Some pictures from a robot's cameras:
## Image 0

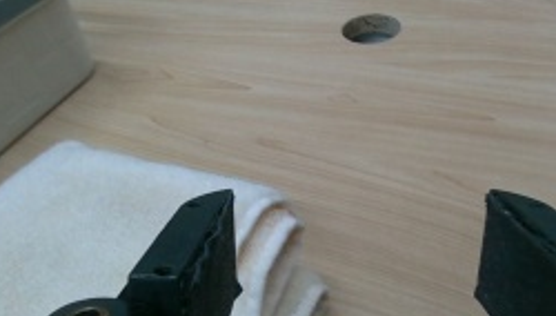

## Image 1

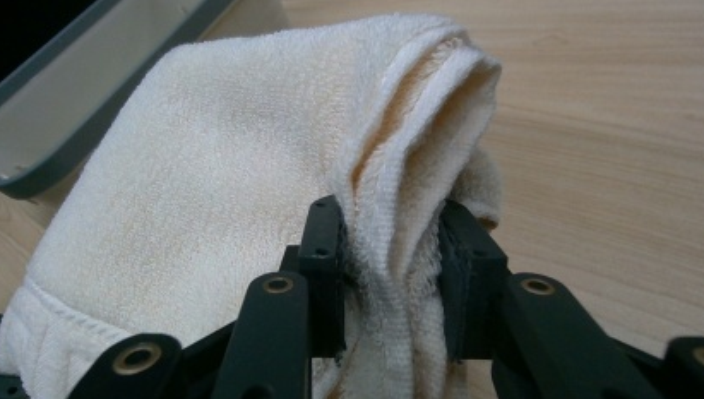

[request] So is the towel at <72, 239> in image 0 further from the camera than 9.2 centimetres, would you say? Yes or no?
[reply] Yes
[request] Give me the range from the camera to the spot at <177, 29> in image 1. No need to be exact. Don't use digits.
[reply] Twenty-five centimetres
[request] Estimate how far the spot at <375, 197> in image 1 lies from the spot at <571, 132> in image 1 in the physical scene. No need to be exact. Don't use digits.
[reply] Eighteen centimetres
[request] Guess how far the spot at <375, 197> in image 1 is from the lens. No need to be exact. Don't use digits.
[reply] Seven centimetres
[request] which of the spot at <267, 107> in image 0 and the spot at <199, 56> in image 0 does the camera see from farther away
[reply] The spot at <199, 56> in image 0
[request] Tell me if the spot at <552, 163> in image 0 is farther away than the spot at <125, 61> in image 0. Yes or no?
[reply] No
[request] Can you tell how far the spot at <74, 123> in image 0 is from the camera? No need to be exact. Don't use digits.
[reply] Thirty-eight centimetres
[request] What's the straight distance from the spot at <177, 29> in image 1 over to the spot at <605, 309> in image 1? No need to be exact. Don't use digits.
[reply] Twenty-nine centimetres
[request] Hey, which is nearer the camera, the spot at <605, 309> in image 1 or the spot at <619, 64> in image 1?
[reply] The spot at <605, 309> in image 1
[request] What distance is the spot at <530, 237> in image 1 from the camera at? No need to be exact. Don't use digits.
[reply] Eighteen centimetres
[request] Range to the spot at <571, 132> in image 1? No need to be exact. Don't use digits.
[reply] Twenty centimetres
